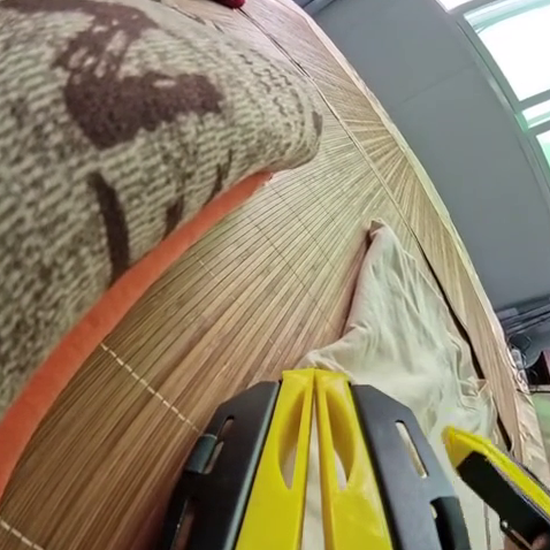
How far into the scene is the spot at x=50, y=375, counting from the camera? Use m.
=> It's about 0.091 meters away.
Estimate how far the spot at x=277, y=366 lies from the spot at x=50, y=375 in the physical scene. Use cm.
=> About 12.4 centimeters.
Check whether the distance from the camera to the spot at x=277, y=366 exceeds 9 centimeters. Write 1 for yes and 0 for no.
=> 1
